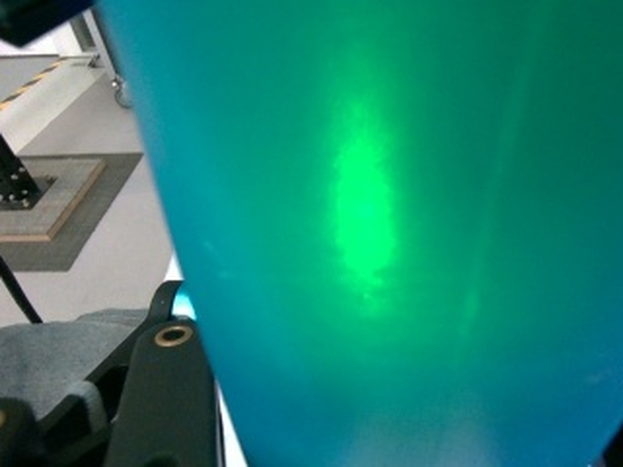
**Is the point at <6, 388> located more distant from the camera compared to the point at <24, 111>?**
nope

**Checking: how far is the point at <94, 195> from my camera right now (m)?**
1.43 meters

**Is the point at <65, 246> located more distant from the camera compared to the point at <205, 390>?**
yep

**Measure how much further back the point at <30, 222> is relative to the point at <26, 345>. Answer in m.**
0.99 meters

